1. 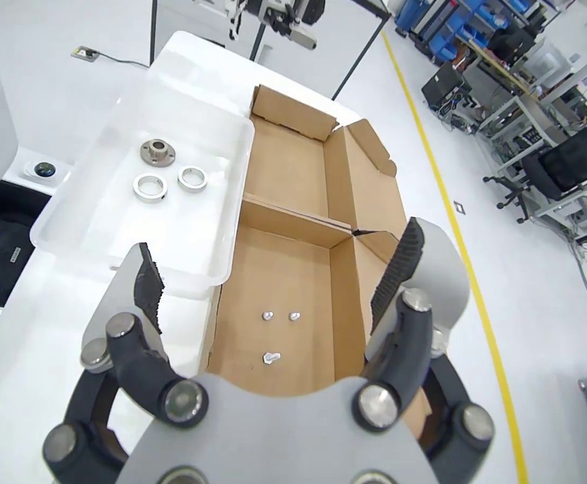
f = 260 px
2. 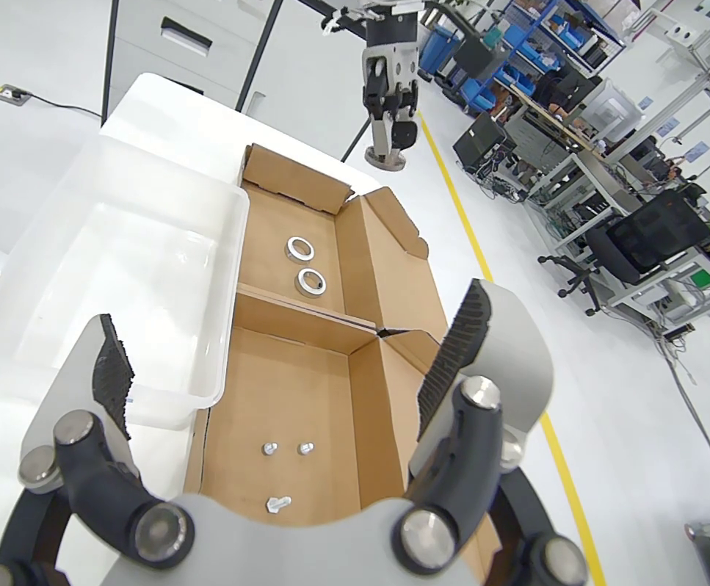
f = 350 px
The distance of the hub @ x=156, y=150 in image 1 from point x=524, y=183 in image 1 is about 13.0 ft.
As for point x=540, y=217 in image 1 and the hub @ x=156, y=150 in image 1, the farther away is point x=540, y=217 in image 1.
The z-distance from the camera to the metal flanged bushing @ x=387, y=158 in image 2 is 1.5 ft.
